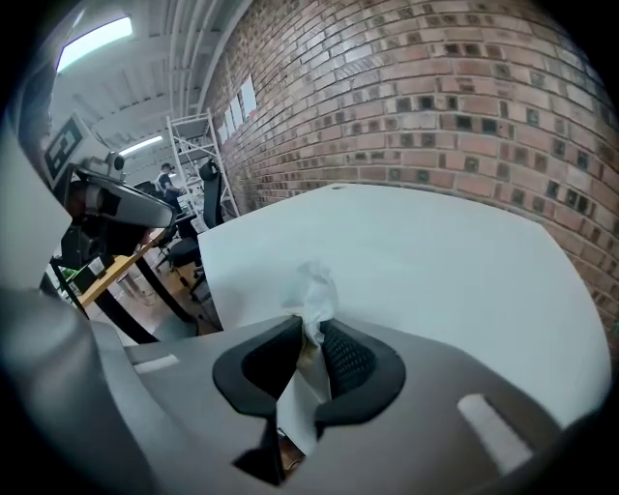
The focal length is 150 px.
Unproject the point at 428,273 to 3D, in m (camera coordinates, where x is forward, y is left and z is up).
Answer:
(0.141, -0.136, -0.034)

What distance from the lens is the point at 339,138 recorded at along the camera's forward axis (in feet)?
1.783

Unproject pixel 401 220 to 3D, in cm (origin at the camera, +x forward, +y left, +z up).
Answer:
(25.5, -17.5, 4.5)

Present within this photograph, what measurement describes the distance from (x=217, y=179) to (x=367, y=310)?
136.4 cm

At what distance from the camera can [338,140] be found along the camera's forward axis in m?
0.551

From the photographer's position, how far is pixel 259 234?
0.937 feet

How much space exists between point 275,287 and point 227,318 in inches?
2.39

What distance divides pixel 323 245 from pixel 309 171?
0.680 metres

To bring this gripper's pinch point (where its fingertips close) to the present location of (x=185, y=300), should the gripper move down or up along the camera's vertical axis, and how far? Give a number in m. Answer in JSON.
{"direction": "down", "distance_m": 0.505}

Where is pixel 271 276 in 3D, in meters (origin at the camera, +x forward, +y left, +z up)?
(0.177, 0.050, -0.041)

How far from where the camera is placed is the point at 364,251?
0.194 metres

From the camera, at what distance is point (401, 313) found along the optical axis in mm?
111

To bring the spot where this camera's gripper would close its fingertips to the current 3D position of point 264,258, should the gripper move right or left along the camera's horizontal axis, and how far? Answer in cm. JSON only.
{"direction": "left", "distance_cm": 6.3}

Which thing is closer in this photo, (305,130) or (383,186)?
(383,186)

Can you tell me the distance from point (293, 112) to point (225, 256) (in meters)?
0.832

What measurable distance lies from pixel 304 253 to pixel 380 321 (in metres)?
0.133

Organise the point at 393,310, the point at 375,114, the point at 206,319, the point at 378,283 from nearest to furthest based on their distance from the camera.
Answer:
the point at 393,310 → the point at 378,283 → the point at 375,114 → the point at 206,319

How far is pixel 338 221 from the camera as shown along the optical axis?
286mm

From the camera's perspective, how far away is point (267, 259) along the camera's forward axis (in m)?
0.209

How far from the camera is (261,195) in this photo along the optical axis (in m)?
1.343

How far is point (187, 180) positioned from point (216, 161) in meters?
0.527

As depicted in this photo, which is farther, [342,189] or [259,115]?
[259,115]

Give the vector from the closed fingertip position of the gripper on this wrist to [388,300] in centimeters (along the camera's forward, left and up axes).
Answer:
(1.9, -8.1, -0.1)

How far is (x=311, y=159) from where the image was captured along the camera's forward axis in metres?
0.708

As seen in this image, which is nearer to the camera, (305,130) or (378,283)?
(378,283)

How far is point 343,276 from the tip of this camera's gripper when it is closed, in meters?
0.072

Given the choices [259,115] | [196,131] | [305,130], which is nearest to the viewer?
[305,130]
